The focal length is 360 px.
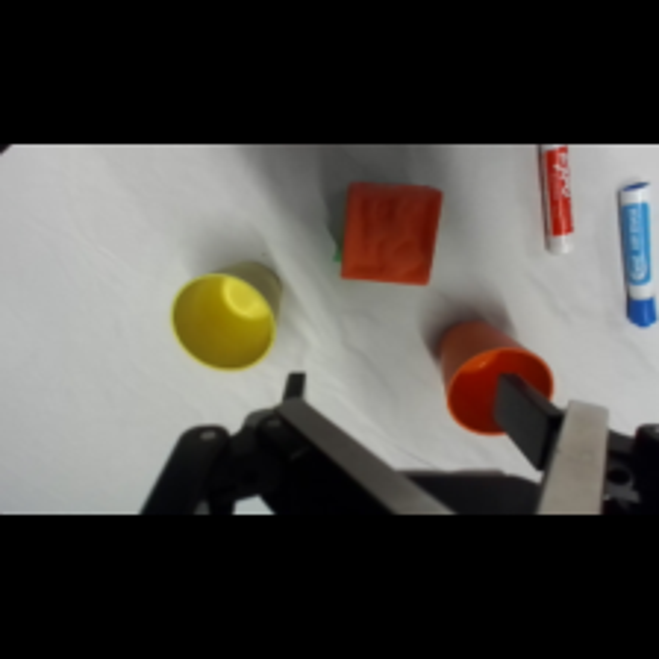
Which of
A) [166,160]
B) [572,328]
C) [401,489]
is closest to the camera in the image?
[401,489]

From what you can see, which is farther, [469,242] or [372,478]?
[469,242]

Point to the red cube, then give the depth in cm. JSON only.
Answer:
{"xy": [392, 230], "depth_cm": 21.4}

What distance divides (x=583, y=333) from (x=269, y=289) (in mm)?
297

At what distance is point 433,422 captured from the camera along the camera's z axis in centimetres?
38.9

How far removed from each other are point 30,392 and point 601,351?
0.608 meters

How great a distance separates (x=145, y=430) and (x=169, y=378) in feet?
0.274

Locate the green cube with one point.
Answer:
(336, 254)

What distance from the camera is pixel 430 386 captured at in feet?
1.218

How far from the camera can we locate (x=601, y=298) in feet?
1.065

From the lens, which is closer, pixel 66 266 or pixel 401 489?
pixel 401 489

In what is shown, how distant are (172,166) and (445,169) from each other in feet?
0.750

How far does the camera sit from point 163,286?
34.5 centimetres

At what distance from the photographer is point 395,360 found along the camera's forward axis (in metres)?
0.362

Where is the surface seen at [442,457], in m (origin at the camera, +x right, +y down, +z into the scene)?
(0.128, 0.142, 0.407)

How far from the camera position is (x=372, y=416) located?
1.281 feet

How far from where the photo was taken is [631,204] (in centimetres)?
28.0

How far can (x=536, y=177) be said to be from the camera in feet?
0.948

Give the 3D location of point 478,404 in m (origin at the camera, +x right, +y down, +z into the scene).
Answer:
(0.132, 0.063, 0.319)
